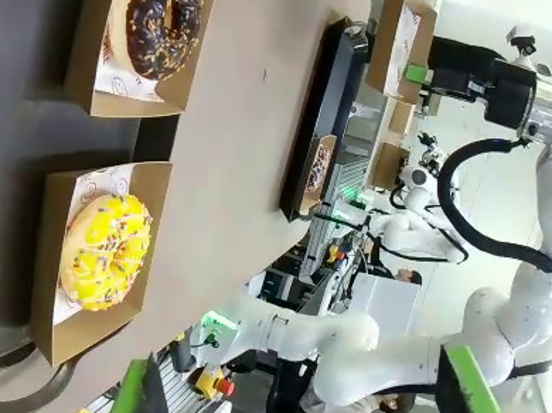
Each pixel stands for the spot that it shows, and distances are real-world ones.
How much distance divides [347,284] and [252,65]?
2483mm

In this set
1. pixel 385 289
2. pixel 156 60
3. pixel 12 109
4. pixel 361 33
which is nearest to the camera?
pixel 12 109

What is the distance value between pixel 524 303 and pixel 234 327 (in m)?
0.625

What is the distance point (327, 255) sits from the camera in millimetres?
2819

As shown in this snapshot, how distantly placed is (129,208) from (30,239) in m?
0.083

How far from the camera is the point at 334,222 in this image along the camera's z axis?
259.1cm

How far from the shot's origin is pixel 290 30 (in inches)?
28.37

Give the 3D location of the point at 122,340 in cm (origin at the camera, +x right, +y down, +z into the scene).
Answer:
(-16.0, 13.8, 50.6)

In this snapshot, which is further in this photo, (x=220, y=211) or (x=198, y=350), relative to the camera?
(x=198, y=350)

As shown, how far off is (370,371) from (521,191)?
13.208 ft

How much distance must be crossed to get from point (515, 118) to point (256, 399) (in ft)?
11.476

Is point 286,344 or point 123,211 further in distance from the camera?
point 286,344

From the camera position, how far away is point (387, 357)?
1016 mm

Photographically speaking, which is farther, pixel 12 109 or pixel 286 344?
pixel 286 344

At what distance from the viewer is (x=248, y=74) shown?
0.626 meters

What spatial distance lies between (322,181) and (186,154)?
56.4 cm

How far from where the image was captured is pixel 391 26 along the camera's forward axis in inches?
23.86

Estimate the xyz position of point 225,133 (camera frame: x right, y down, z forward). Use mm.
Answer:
(-62, -89, 620)

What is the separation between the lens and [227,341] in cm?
113.4

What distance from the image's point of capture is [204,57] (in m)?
0.496

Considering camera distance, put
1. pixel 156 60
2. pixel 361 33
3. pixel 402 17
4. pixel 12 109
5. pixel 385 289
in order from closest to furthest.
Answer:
pixel 12 109 → pixel 156 60 → pixel 402 17 → pixel 361 33 → pixel 385 289

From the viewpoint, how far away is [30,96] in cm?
29.0

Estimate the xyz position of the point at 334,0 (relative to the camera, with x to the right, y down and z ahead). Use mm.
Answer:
(104, -377, 884)
